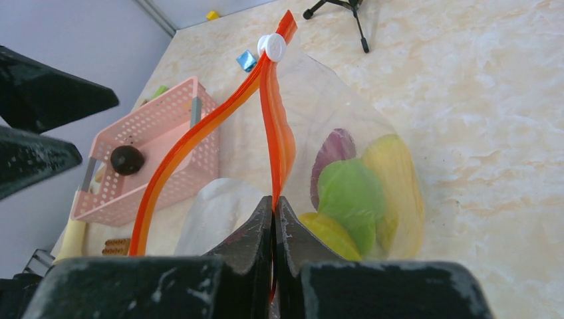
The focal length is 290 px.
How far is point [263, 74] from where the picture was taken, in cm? 15.6 cm.
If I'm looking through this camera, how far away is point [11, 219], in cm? 64.6 cm.
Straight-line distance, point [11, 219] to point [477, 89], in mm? 932 mm.
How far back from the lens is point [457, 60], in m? 0.381 m.
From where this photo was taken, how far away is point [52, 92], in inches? 7.8 in.
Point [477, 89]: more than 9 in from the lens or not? Yes.
